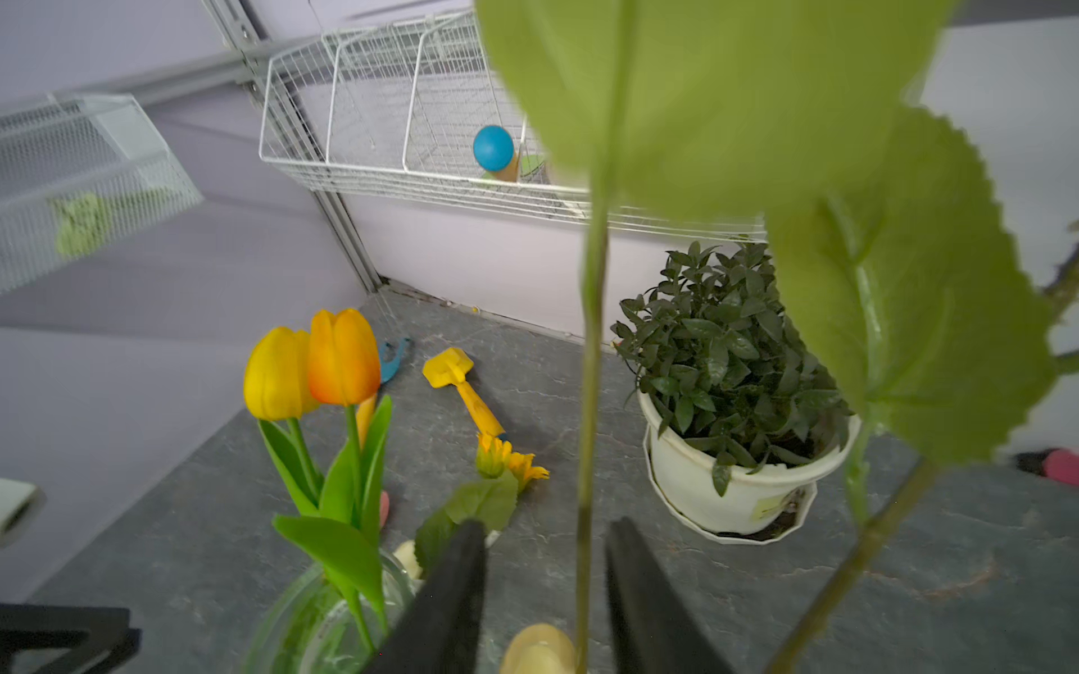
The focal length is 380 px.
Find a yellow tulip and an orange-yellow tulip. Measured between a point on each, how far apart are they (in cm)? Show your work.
Yellow tulip: at (279, 396), depth ≈ 18.8 cm
Orange-yellow tulip: at (343, 356), depth ≈ 17.9 cm
Gap across the image ≈ 4.2 cm
Depth gap = 18.8 - 17.9 = 0.9 cm
Distance = √(gap across the image² + depth gap²) = √(4.2² + 0.9²) = 4.3 cm
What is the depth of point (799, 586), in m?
0.33
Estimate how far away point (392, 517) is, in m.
0.43
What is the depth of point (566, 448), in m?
0.46
